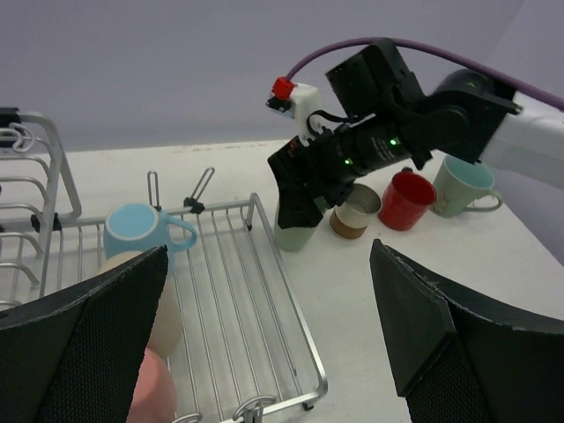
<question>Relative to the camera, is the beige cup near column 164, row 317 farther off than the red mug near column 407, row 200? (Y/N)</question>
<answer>N</answer>
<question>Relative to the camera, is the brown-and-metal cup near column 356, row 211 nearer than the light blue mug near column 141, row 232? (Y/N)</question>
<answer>N</answer>
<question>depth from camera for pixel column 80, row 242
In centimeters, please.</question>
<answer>The depth is 51.8 centimeters.</answer>
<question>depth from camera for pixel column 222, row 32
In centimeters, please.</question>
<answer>Maybe 58.4 centimeters.</answer>
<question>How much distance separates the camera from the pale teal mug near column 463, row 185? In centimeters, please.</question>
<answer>That's 65.2 centimeters.</answer>
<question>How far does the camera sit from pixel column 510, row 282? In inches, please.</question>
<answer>Looks like 25.5 inches.</answer>
